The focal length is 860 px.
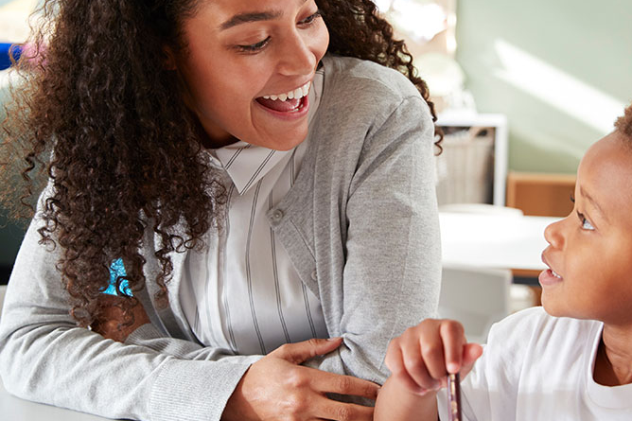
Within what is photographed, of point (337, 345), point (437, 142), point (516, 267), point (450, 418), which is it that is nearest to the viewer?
point (450, 418)

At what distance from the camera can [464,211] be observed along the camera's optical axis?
315cm

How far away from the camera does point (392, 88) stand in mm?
1101

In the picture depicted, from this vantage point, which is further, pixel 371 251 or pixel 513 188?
pixel 513 188

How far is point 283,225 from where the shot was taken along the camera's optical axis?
1.07 meters

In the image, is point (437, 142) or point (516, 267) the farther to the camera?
point (516, 267)

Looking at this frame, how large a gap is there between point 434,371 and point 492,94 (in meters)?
3.59

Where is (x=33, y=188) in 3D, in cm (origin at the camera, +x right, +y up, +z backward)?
(-39, 3, -125)

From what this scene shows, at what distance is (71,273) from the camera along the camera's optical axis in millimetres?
1080

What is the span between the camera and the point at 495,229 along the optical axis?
2636mm

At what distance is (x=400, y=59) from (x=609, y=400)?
679 mm

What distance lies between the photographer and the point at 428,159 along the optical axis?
107 cm

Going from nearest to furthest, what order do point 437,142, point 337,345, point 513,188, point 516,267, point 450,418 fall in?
point 450,418, point 337,345, point 437,142, point 516,267, point 513,188

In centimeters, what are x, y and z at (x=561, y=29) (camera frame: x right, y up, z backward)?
(119, 88, -409)

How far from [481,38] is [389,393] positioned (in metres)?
3.53

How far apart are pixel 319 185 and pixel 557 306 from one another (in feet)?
1.14

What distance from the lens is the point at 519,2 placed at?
4109mm

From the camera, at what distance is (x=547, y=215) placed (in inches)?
158

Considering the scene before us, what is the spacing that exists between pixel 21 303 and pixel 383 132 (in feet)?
1.63

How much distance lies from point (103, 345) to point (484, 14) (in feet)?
11.4

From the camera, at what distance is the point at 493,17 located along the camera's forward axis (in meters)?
4.14

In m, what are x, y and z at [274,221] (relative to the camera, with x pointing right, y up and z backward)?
(-0.05, -0.01, -1.07)

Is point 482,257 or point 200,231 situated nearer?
point 200,231
